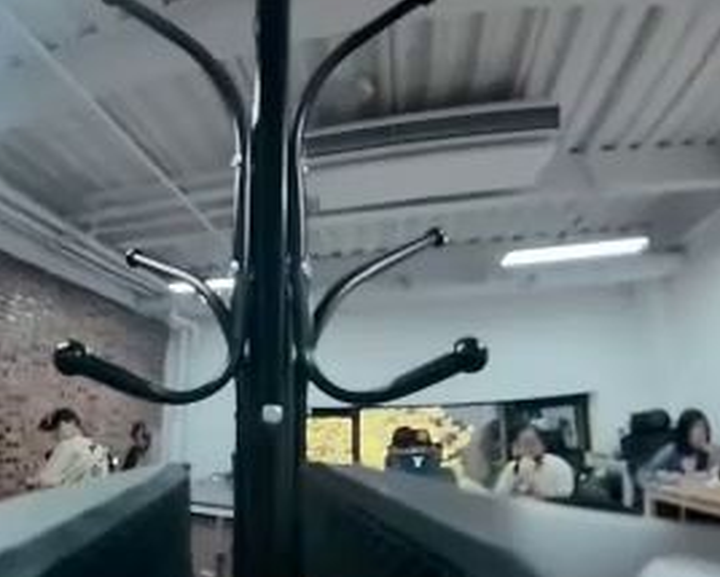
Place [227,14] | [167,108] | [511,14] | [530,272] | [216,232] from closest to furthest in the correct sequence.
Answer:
1. [227,14]
2. [511,14]
3. [167,108]
4. [216,232]
5. [530,272]

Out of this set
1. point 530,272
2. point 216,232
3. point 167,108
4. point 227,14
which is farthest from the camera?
point 530,272

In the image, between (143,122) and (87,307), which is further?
(87,307)

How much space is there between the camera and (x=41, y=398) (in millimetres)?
2263

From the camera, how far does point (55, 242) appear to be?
89.49 inches

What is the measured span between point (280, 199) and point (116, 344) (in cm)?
375.2

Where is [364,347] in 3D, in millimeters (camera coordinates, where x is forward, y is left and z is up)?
(4126, -51, -588)

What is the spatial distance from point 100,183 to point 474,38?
2398 mm

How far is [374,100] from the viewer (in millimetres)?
2018

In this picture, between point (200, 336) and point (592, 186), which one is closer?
point (592, 186)

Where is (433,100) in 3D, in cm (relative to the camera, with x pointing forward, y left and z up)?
(207.5, -42.2, 96.7)

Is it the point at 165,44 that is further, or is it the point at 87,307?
the point at 87,307

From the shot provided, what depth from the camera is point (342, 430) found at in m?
4.079

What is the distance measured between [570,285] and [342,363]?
2324 mm

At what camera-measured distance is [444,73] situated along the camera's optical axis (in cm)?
189.0

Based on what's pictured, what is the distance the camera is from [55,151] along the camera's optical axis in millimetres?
1901

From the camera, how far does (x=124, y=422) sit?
10.825 ft

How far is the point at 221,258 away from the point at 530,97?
2.876 metres

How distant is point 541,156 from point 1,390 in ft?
11.687

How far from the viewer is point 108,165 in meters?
2.133

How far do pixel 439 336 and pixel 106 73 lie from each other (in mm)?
3607

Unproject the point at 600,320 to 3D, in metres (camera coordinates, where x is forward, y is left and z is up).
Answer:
(4.048, -2.405, -0.323)

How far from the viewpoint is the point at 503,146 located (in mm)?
2077
